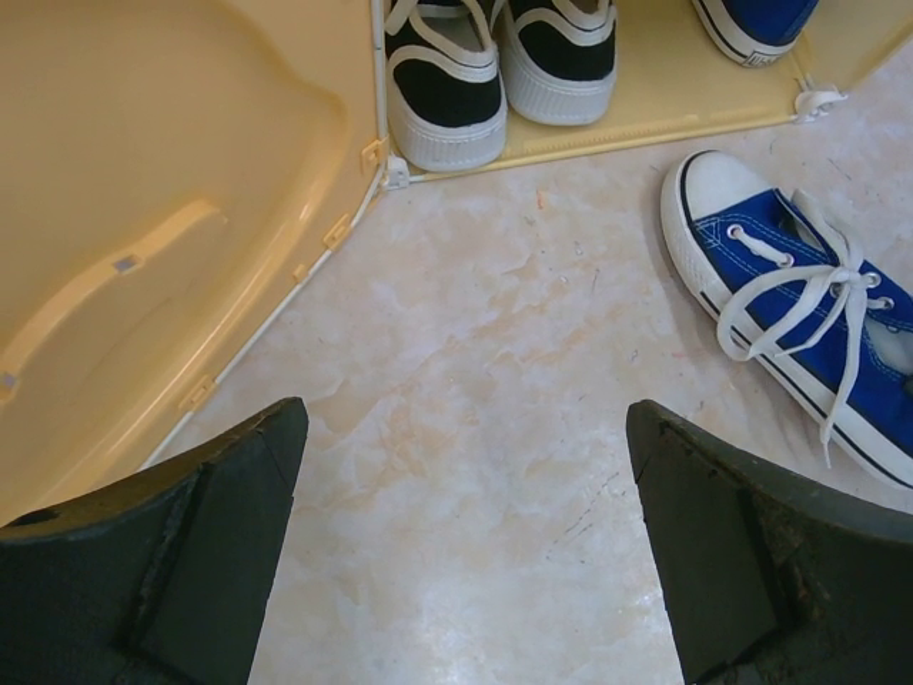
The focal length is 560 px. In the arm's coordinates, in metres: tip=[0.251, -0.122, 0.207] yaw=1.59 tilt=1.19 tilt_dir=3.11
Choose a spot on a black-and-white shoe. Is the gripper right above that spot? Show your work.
Black-and-white shoe: pixel (445, 92)
Going straight down, the gripper lands at: (438, 477)
Gap right in the image ≈ -0.002 m
Gap up in the image ≈ 0.214 m
Image right, in the arm's axes = (cos(yaw), sin(yaw)) = (cos(1.59), sin(1.59)) = (-0.019, 1.000)
Image up, in the arm's axes = (-sin(yaw), cos(yaw)) = (-1.000, -0.019)
Move = gap right * image right + gap up * image up = -0.002 * (-0.019, 1.000) + 0.214 * (-1.000, -0.019) = (-0.214, -0.006) m
New position = tip + move = (0.251, -0.122) + (-0.214, -0.006) = (0.037, -0.128) m
Length of the move = sqrt((-0.214)^2 + (-0.006)^2) = 0.214 m
Lined up (within 0.02 m)? 0.214 >= 0.02, so no
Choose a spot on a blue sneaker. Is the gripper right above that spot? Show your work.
Blue sneaker: pixel (775, 264)
Going straight down, the gripper lands at: (438, 477)
Gap right in the image ≈ 0.208 m
Gap up in the image ≈ 0.128 m
Image right, in the arm's axes = (cos(yaw), sin(yaw)) = (cos(1.59), sin(1.59)) = (-0.019, 1.000)
Image up, in the arm's axes = (-sin(yaw), cos(yaw)) = (-1.000, -0.019)
Move = gap right * image right + gap up * image up = 0.208 * (-0.019, 1.000) + 0.128 * (-1.000, -0.019) = (-0.132, 0.206) m
New position = tip + move = (0.251, -0.122) + (-0.132, 0.206) = (0.119, 0.084) m
Length of the move = sqrt((-0.132)^2 + 0.206^2) = 0.245 m
Lined up (within 0.02 m)? 0.245 >= 0.02, so no
